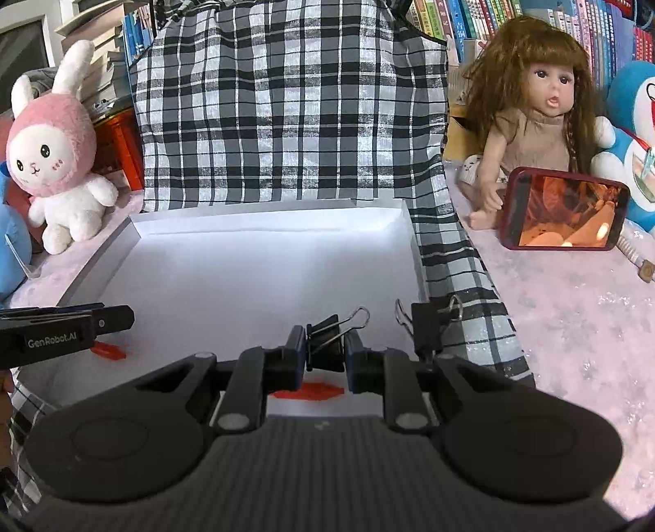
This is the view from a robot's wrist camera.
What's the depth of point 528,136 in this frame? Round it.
25 cm, roughly.
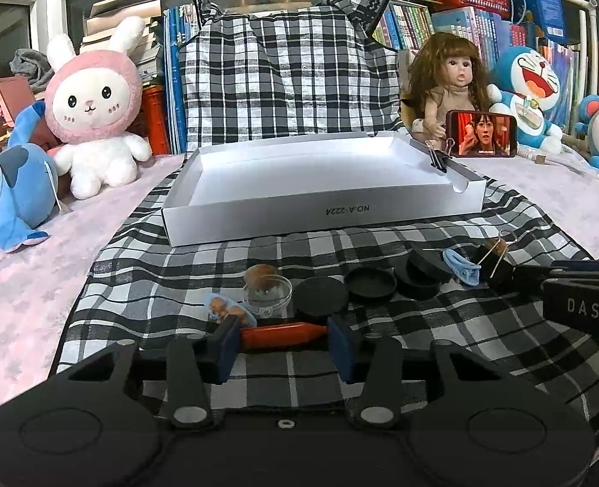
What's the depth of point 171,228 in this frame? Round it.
25 cm, roughly.
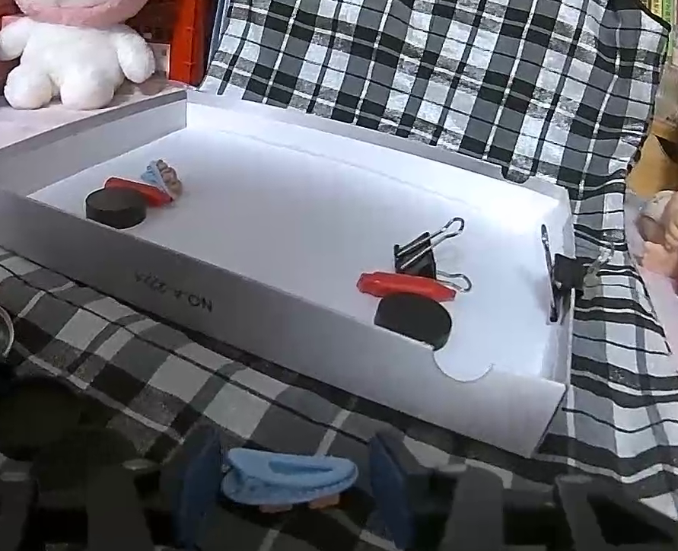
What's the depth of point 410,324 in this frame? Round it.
24 cm, roughly.
